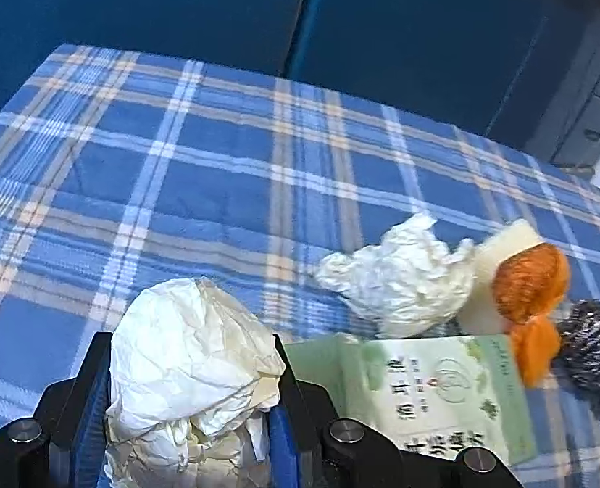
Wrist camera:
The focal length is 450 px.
The distance from the camera to point (486, 151) is 34.8 cm.
The camera's distance to point (222, 9) comes out to 41.5 cm.
Taking depth into account, point (222, 9) and point (448, 278) are 38.4 cm apart.
The estimated distance from point (249, 30) to point (73, 188) is 33.4 cm.
